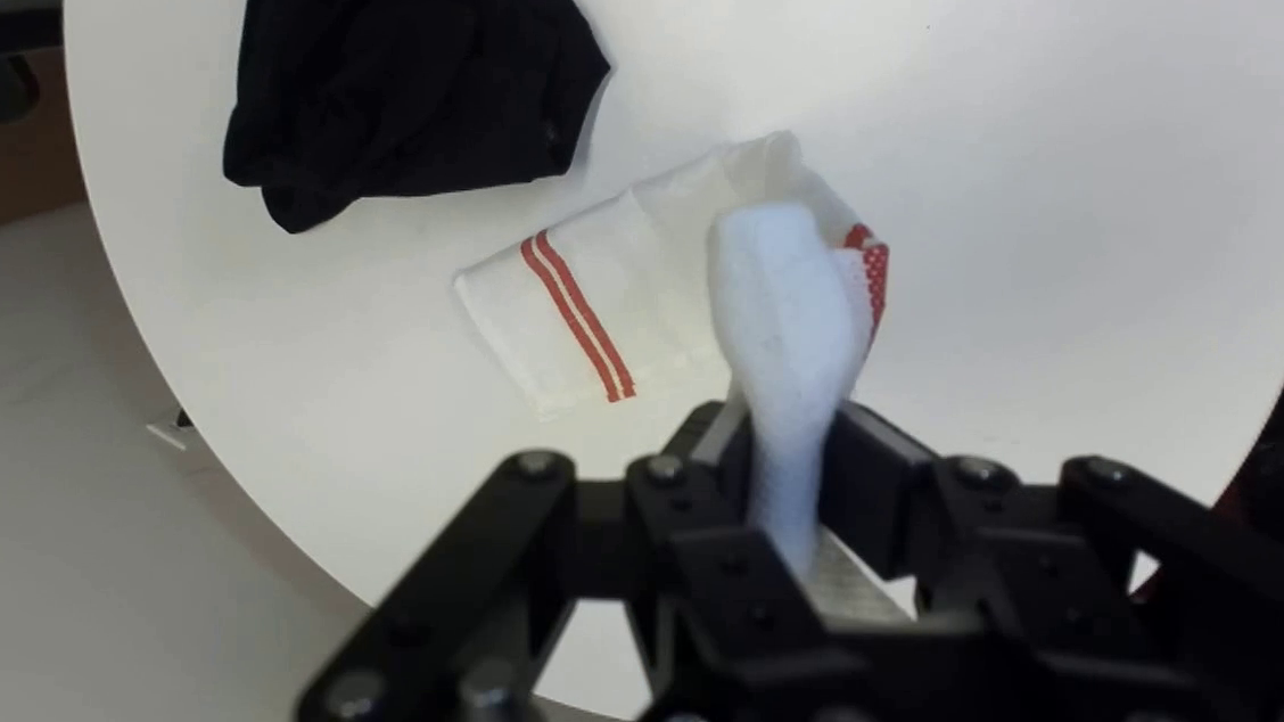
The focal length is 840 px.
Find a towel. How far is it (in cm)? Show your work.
Location: (586, 302)
Edge pixels: (645, 181), (701, 376)
Span in pixels = sqrt((701 - 645)^2 + (376 - 181)^2) = 203 px
Actual span: about 14.4 cm
Depth = focal length * actual span / span in pixels = 840 * 14.4 / 203 = 59.6 cm
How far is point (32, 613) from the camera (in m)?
0.981
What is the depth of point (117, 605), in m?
1.038
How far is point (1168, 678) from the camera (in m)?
0.076
